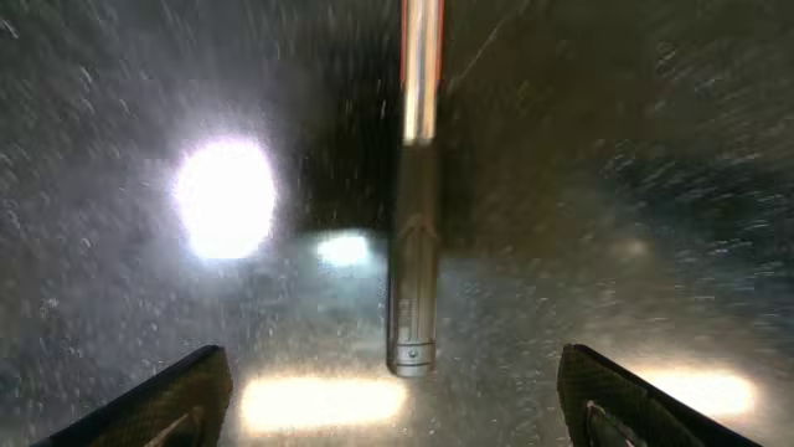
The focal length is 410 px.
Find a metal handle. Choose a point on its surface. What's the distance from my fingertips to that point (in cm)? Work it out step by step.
Where the fingertips would meet: at (399, 348), depth: about 9.8 cm
Metal handle: at (416, 186), depth: about 16.3 cm
Forward = object depth - fingertip depth = 16.3 - 9.8 = 6.5 cm
Right of the fingertips: about 0.7 cm
Down from the fingertips: about -4.5 cm
Straight-line distance = sqrt(forward^2 + right^2 + down^2) = sqrt(6.5^2 + 0.7^2 + (-4.5)^2) = 7.9 cm
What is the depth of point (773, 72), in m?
0.17
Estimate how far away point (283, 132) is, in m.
0.16
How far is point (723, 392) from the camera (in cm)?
22.7
